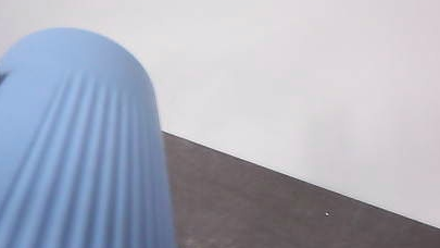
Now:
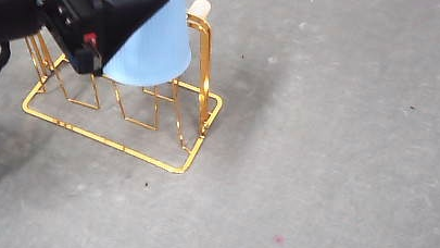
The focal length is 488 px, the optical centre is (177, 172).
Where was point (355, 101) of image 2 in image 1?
out of view
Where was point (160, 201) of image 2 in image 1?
out of view
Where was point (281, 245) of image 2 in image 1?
out of view
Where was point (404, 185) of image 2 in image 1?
out of view
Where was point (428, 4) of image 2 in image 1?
out of view
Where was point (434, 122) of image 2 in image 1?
out of view
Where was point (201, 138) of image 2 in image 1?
out of view
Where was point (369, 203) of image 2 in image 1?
out of view
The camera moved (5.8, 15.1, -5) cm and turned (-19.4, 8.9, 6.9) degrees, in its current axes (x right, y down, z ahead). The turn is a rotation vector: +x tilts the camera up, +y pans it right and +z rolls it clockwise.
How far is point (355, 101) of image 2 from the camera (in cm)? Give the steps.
Match in image 1: out of view, so can't triangulate
Depth ≈ 61.0 cm
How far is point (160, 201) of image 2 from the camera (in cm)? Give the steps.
Match in image 1: out of view, so can't triangulate
Depth ≈ 53.9 cm
